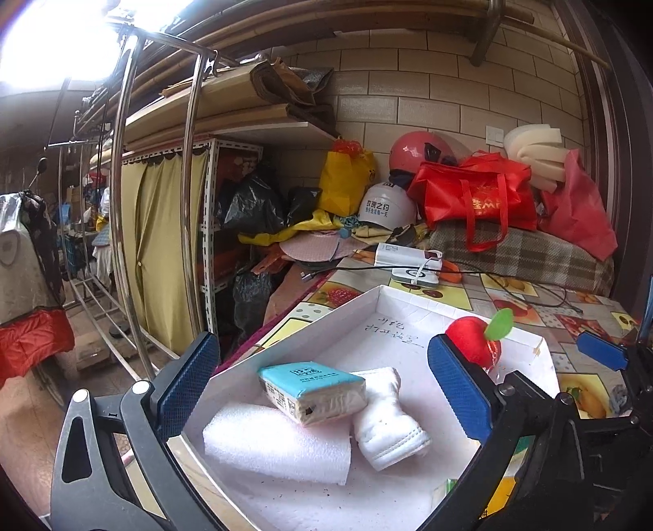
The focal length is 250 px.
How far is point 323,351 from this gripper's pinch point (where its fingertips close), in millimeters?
129

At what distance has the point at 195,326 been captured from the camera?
734 millimetres

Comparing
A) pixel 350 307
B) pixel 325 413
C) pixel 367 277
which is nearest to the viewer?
pixel 325 413

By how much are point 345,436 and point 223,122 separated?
0.817 m

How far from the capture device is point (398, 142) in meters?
0.769

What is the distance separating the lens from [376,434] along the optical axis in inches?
4.82

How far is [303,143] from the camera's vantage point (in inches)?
36.23

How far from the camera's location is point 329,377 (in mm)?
153

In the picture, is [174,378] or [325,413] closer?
[174,378]

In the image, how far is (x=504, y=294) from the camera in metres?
0.430

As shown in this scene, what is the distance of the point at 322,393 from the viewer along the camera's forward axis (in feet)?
0.437

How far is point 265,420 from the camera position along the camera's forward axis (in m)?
0.139

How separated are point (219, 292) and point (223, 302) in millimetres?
53

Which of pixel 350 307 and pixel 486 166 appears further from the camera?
pixel 486 166

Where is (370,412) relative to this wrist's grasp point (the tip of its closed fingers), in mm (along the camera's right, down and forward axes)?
(30, 55, 6)

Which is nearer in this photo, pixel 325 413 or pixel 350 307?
pixel 325 413

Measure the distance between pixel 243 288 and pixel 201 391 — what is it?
85.8 cm

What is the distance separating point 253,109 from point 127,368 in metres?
1.075

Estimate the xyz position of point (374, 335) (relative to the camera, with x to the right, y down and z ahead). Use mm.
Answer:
(60, 81, 288)

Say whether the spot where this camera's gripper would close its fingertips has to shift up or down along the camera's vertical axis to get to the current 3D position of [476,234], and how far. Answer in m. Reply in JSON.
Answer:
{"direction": "up", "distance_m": 0.127}

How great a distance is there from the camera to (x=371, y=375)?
0.559 feet

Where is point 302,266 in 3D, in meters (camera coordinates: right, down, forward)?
(-0.070, -0.002, 0.823)

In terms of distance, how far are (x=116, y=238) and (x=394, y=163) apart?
0.864 m

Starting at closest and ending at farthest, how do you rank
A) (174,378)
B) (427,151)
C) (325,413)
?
(174,378)
(325,413)
(427,151)

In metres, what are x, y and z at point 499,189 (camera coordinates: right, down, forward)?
(0.483, -0.214, 0.543)

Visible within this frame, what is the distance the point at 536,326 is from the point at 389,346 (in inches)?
11.51

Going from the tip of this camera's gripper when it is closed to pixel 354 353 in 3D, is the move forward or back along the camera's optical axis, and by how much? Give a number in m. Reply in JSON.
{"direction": "forward", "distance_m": 0.122}
